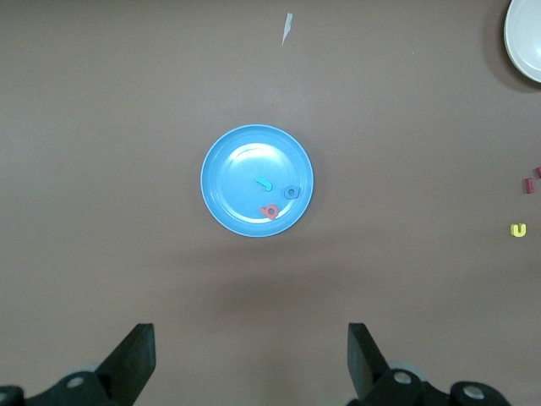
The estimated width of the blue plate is 7.8 inches.
